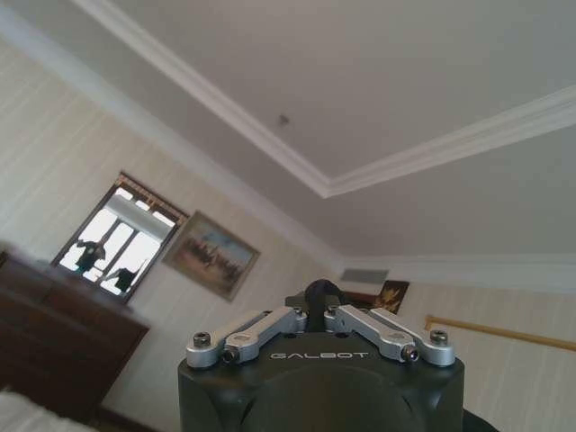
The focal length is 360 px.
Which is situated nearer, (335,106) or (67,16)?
(335,106)

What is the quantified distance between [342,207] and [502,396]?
5.559ft

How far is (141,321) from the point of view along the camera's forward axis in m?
2.800

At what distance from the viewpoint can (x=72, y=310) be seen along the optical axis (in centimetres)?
258.8

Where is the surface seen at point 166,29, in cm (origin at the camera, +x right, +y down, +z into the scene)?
(-80.2, -124.5, 228.7)

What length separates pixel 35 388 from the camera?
243.7cm

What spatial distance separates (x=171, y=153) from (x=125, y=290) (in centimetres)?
133.9

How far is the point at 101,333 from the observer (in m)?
2.653

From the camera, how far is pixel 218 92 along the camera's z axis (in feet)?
8.605

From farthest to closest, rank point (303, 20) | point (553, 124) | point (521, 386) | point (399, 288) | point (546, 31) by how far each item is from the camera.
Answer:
1. point (399, 288)
2. point (521, 386)
3. point (303, 20)
4. point (553, 124)
5. point (546, 31)

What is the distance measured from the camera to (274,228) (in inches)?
150.97

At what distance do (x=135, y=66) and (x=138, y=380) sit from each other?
8.630ft

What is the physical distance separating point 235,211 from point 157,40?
1.711m

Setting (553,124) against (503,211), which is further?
(503,211)

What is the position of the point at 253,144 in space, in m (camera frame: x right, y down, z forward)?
(-0.285, -0.603, 2.798)

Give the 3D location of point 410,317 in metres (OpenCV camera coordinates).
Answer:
(0.970, 0.770, 2.830)

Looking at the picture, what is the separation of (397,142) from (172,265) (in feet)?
7.562

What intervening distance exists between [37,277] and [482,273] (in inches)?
125.15

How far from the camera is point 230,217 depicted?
11.915 feet

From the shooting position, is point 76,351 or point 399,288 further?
point 399,288

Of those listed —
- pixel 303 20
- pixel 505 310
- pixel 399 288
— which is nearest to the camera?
pixel 303 20

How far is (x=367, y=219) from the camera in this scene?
2.980 metres

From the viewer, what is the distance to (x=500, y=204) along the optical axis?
1.978 m
